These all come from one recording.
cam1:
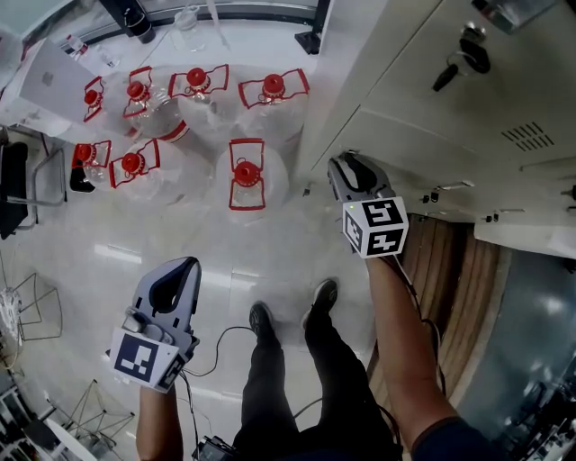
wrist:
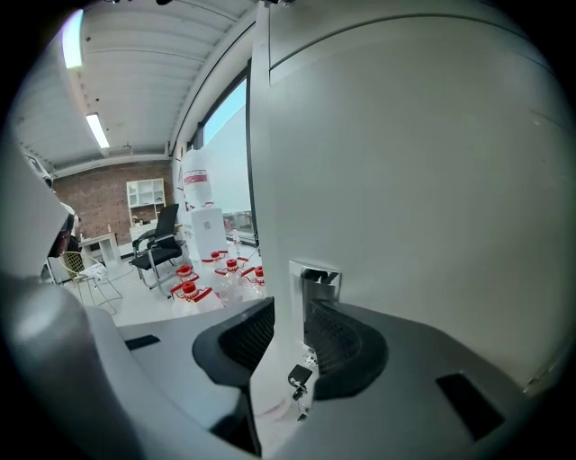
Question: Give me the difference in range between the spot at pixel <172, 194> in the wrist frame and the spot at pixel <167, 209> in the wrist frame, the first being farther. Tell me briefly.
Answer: Around 1.81 m deeper.

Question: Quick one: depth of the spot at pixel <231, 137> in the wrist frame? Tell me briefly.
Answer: 1.43 m from the camera.

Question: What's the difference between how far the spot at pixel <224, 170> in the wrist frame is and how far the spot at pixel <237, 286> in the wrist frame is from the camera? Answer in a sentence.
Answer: The gap is 0.93 m.

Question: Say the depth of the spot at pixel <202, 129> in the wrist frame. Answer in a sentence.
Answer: The depth is 2.02 m.

